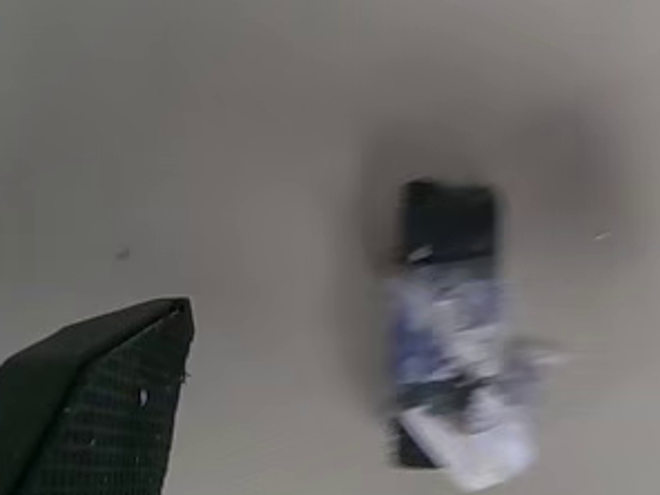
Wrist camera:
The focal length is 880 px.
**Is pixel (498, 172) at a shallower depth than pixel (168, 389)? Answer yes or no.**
no

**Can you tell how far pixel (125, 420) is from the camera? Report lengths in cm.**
around 8.4 cm

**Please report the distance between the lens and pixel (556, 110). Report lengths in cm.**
around 13.2 cm

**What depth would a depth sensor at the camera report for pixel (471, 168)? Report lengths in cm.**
around 13.2 cm

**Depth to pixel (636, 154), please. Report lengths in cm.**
around 13.1 cm

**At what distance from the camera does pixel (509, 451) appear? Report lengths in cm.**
around 12.8 cm

